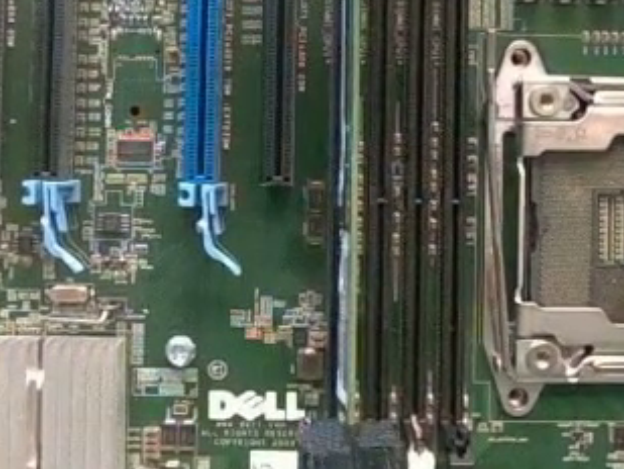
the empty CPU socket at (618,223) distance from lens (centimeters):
22.5
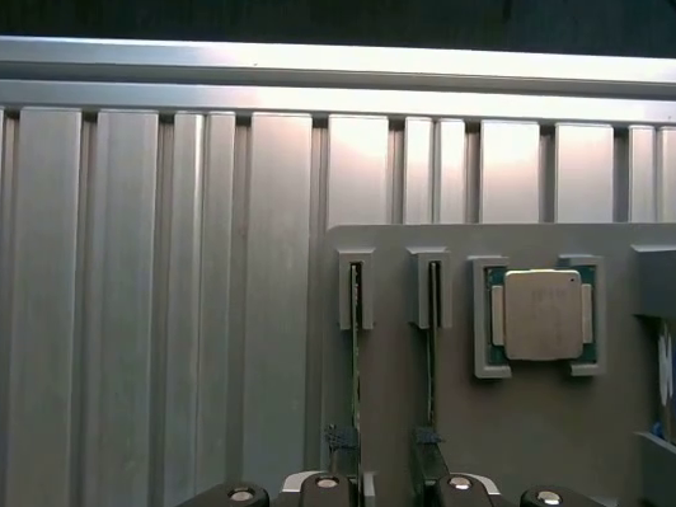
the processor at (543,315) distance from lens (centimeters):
23.5
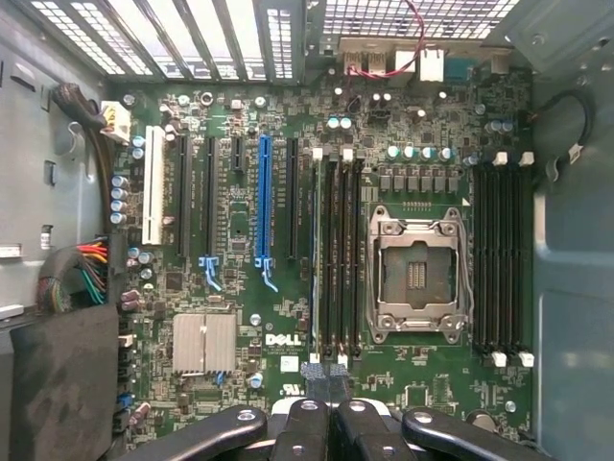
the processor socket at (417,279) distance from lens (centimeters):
29.0
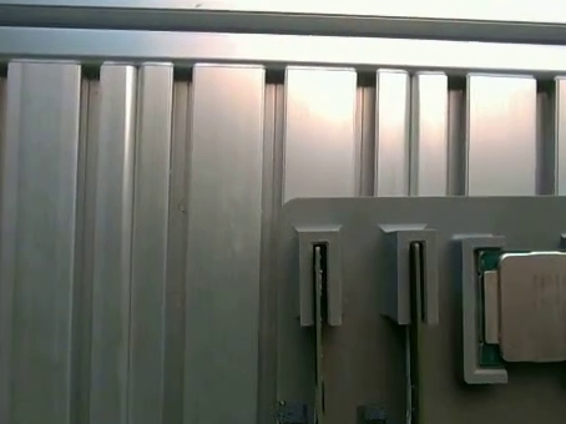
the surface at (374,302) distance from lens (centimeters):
20.1
